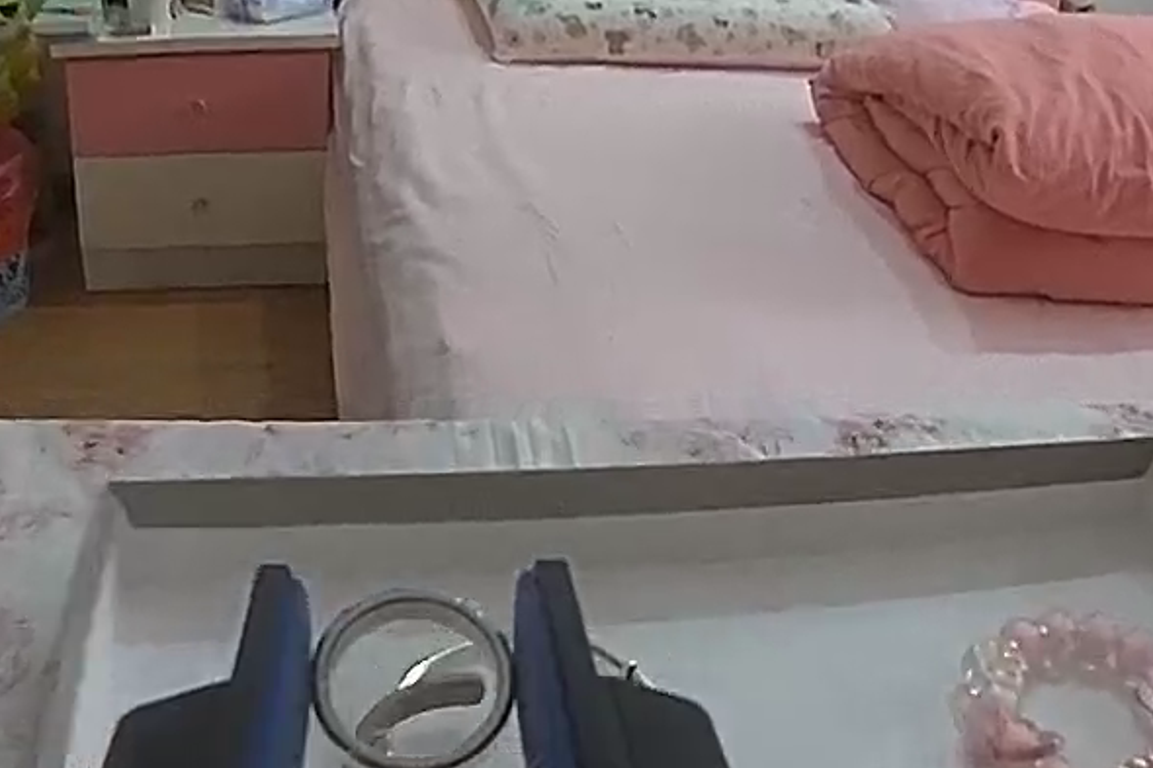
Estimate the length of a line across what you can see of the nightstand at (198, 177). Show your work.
True span ~ 46.7 cm
Endpoints: (194, 16), (201, 285)
Span in pixels = sqrt((201 - 194)**2 + (285 - 16)**2) = 269 px
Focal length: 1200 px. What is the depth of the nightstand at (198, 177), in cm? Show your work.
Distance = focal length * true span / span in pixels = 1200 * 46.7 / 269 = 208.3 cm
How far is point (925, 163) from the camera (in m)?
1.31
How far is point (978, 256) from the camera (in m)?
1.17
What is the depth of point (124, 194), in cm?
199.0
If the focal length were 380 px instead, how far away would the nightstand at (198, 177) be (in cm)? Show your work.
Distance = focal length * true span / span in pixels = 380 * 46.7 / 269 = 66.0 cm
